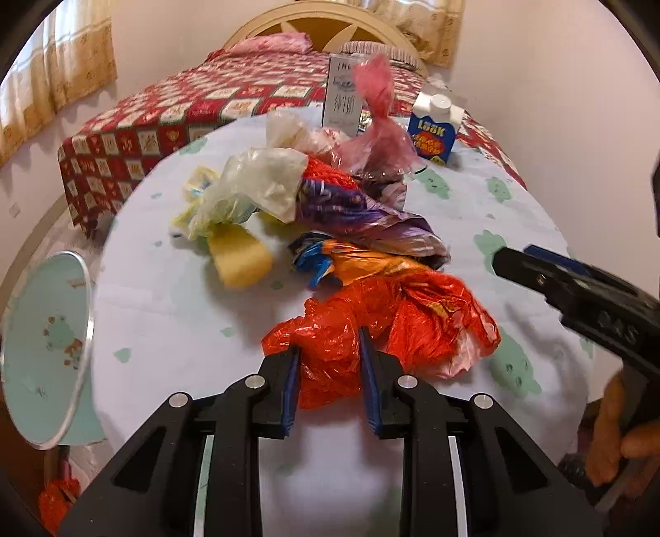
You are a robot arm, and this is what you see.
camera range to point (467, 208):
27 cm
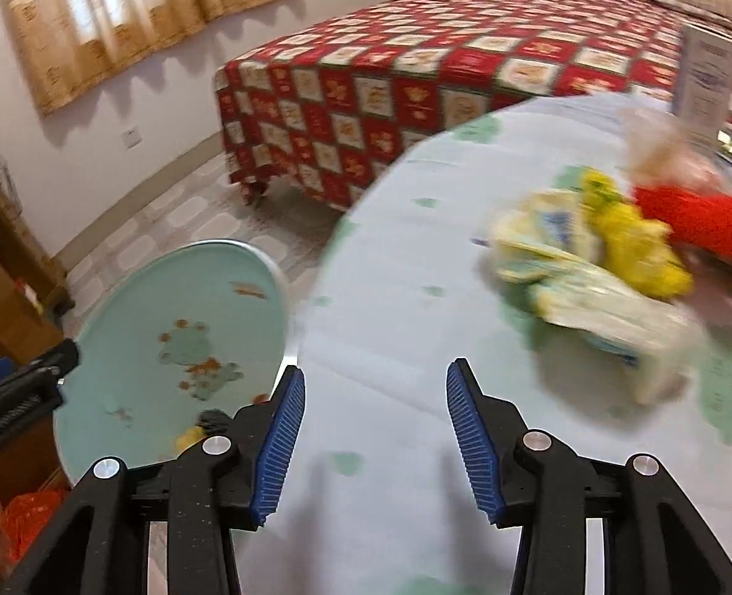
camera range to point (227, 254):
29 cm
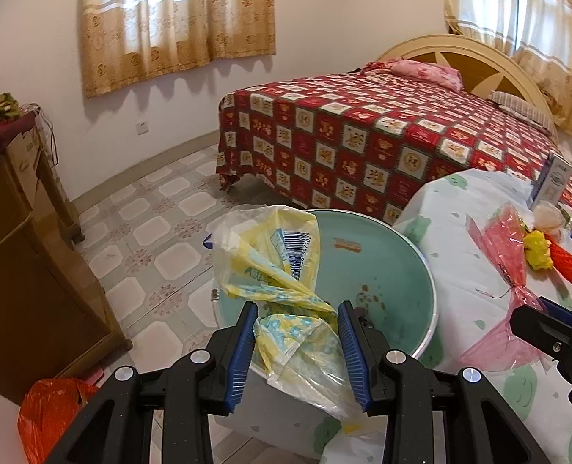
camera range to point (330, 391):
9 cm
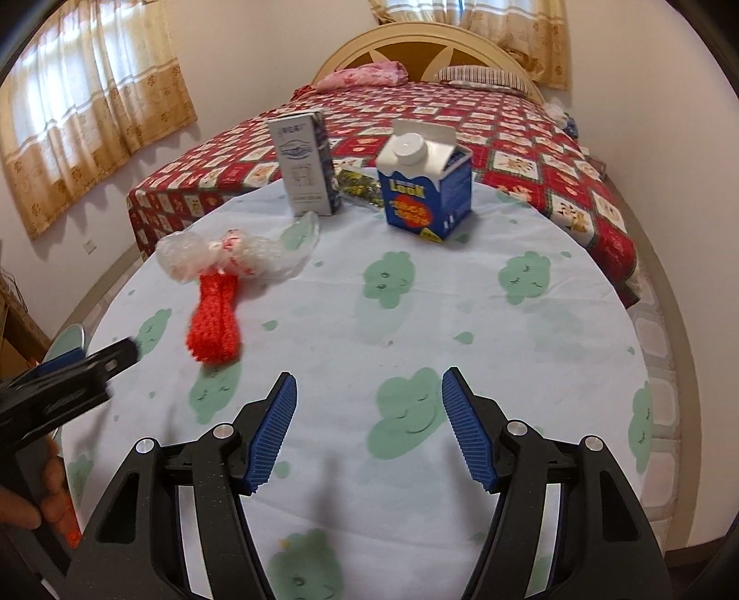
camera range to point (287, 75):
202 cm
